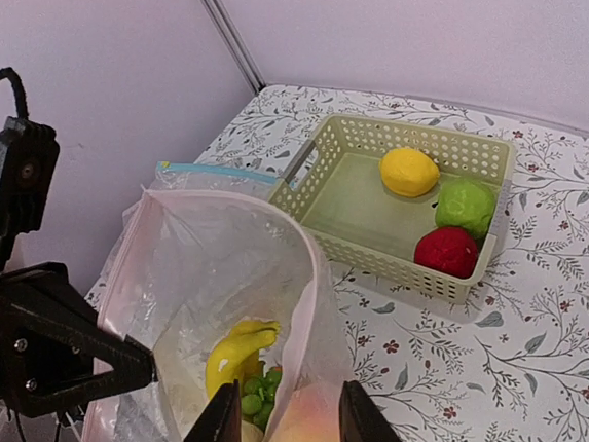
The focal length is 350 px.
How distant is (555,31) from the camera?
355 mm

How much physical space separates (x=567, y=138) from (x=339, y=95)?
1.506 feet

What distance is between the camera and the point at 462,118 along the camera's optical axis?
0.544m

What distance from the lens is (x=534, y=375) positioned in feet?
0.960

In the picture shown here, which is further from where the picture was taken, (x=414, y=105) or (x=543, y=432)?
(x=414, y=105)

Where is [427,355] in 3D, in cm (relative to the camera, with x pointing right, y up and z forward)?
(15.0, -15.1, 35.8)

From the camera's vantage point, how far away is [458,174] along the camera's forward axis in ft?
1.551

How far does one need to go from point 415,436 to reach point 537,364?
154 millimetres

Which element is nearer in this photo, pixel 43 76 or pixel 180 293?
pixel 180 293

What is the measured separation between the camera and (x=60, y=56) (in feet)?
1.628

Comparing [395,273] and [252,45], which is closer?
[395,273]

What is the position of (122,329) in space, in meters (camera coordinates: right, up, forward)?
(-0.075, -0.048, 0.137)

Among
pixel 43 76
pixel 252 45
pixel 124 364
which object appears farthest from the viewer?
pixel 252 45

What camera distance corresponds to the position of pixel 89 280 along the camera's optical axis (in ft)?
2.200

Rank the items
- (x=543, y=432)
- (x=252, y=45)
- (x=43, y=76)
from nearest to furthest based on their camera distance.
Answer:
(x=543, y=432) → (x=43, y=76) → (x=252, y=45)

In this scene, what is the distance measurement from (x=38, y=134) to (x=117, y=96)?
22.98 inches

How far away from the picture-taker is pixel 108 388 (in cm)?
12.9

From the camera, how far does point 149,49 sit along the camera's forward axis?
63.9cm

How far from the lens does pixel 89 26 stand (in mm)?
520

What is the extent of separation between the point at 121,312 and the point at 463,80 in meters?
0.614

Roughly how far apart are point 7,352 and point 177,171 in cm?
50.1

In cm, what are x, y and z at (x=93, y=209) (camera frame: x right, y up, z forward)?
(-41.6, 2.4, 64.3)

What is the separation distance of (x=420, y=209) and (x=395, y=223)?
4.2cm
